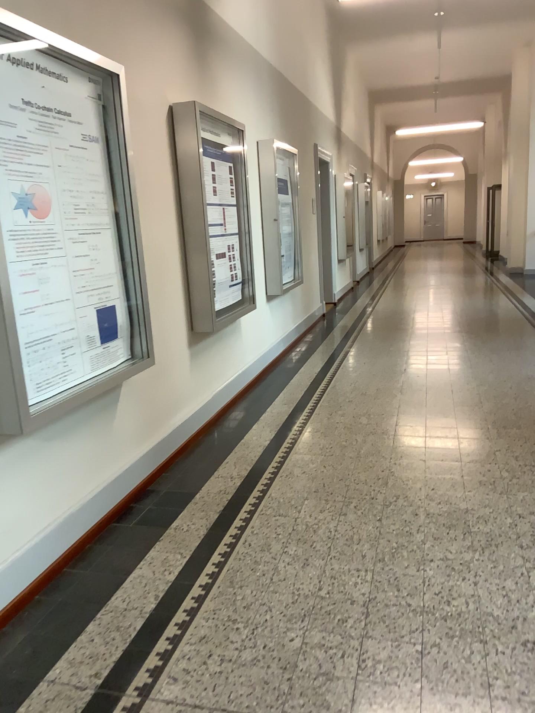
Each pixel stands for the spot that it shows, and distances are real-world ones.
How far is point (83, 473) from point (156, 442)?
786 millimetres

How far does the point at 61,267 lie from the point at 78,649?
148cm

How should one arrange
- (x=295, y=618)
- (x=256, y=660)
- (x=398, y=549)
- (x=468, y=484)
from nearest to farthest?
(x=256, y=660) < (x=295, y=618) < (x=398, y=549) < (x=468, y=484)

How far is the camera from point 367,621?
7.04 ft

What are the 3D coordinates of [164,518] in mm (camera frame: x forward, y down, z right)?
(3000, 826, -526)

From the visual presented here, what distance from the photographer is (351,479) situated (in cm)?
332

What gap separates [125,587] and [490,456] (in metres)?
2.21

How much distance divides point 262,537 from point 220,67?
360 centimetres

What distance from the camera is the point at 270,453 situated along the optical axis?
3.73m

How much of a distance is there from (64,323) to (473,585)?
6.48ft

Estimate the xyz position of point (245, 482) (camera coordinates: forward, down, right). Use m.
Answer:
(3.35, 0.72, -0.13)

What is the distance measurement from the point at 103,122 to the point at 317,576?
2.29m

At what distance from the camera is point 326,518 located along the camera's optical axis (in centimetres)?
289

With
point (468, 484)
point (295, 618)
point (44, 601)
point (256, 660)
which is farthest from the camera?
point (468, 484)

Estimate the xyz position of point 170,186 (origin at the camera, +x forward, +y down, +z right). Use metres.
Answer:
(3.61, -1.02, -0.60)

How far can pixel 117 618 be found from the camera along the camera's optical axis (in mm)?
2242

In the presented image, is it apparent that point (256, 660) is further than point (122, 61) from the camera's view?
No

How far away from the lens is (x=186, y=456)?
380 centimetres

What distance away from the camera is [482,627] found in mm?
2088

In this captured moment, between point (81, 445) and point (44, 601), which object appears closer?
point (44, 601)

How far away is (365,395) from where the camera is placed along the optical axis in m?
4.85

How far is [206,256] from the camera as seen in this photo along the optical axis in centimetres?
405

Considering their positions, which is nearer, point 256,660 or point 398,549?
point 256,660
